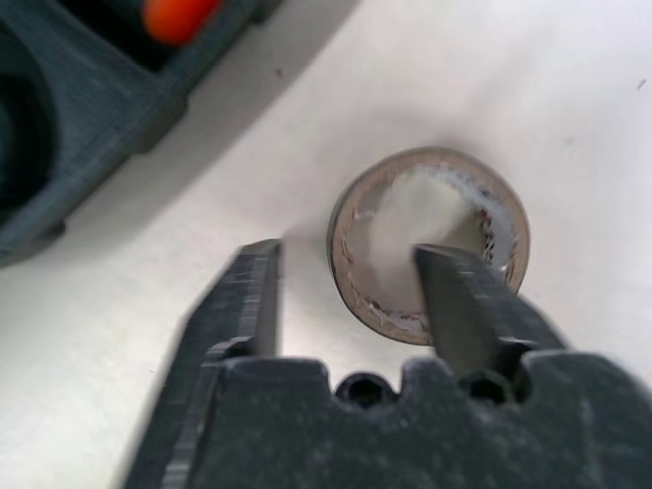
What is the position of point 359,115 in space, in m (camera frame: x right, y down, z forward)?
(0.011, -0.038, 0.120)

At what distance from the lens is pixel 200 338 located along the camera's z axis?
0.07 m

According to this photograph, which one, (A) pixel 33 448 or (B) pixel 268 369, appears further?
(A) pixel 33 448

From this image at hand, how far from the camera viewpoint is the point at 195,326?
68 millimetres

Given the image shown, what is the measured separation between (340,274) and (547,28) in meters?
0.10

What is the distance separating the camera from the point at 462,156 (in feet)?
0.36

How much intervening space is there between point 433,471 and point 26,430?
144mm

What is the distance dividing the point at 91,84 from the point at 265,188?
0.05 metres

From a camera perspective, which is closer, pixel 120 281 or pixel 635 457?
pixel 635 457

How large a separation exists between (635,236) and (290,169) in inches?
4.42

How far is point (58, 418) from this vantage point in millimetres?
132

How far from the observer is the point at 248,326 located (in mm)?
67

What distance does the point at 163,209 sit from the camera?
12.2cm

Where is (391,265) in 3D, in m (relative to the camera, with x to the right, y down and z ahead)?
(0.021, 0.007, 0.122)

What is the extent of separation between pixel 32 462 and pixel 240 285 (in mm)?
120

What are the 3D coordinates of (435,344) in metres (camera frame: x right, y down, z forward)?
(0.027, 0.024, 0.093)

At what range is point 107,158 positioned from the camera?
91 millimetres

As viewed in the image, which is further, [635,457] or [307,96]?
[307,96]

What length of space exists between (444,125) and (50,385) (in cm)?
15.1

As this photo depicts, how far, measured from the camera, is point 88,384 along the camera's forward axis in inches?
5.13

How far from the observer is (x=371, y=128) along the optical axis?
0.12m
